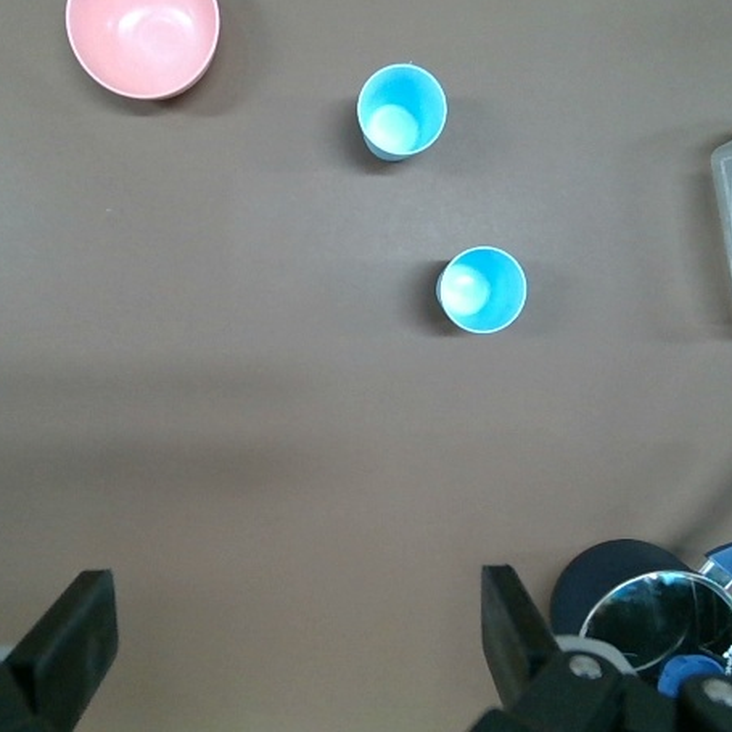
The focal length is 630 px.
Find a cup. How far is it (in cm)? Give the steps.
Pixel: (399, 108)
Opposite edges: (388, 66), (415, 153)
Apparent size = sqrt((415 - 388)**2 + (153 - 66)**2) = 91 px
Physical size ~ 8.6 cm
Depth = focal length * physical size / apparent size = 630 * 8.6 / 91 = 59.5 cm
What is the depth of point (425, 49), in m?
0.608
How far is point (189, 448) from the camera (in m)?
0.643
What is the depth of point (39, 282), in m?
0.624
